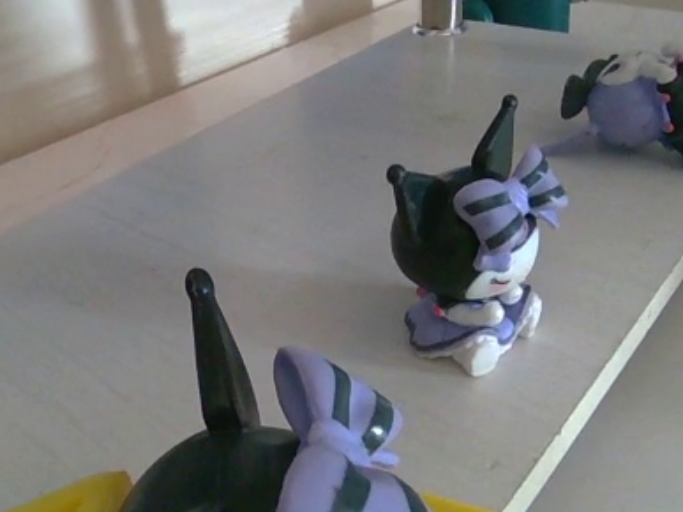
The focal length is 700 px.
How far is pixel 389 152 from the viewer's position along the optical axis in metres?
0.286

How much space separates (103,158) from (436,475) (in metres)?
0.356

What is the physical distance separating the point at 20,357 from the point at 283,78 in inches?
15.68

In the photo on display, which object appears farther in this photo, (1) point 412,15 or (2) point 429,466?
(1) point 412,15

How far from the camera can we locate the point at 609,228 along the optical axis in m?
0.234

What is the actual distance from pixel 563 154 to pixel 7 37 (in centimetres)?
35.4

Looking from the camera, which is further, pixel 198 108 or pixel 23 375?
pixel 198 108

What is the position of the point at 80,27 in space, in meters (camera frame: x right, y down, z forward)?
(-0.182, -0.160, 0.468)

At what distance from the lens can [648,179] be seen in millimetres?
258

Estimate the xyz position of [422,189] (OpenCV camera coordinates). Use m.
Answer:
(0.017, -0.014, 0.155)

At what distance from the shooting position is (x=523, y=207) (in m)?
0.161

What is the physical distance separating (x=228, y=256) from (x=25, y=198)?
0.234 meters

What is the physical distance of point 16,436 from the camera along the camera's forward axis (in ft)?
0.539

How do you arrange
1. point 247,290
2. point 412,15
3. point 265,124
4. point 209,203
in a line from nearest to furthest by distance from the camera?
point 247,290, point 209,203, point 265,124, point 412,15

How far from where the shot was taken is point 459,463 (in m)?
0.157

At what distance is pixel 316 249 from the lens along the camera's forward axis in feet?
0.752

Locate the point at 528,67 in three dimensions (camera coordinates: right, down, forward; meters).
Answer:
(0.091, -0.093, 0.356)

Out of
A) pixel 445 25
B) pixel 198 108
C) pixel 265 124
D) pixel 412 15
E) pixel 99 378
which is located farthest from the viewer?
pixel 412 15

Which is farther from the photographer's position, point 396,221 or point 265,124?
point 265,124

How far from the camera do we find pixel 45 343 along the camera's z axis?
193mm

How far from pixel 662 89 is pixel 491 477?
0.163 m

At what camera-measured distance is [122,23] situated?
0.493 metres

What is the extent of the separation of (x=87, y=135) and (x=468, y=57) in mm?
265
